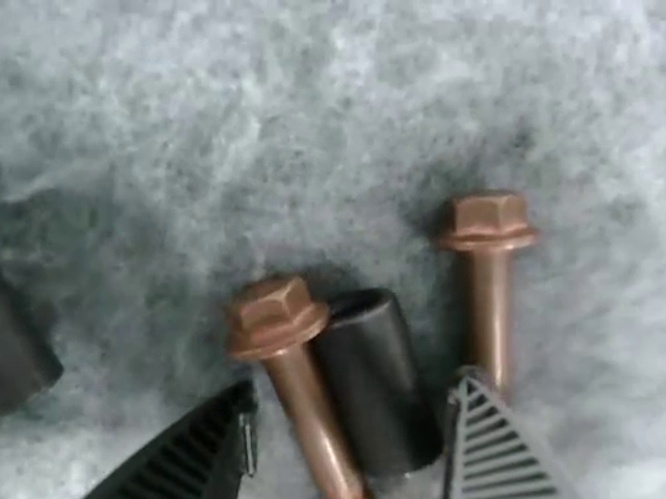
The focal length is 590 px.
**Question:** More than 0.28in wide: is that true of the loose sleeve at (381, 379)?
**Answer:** Yes

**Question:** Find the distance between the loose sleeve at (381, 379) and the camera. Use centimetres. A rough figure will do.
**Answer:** ~11cm

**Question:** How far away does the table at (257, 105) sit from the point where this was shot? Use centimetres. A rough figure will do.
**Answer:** ~11cm

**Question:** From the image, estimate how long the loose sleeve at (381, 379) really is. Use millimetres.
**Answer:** ~39mm

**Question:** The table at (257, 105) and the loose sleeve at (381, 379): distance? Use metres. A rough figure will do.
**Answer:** ~0.06m

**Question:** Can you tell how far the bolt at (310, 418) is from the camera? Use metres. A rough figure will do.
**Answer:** ~0.12m

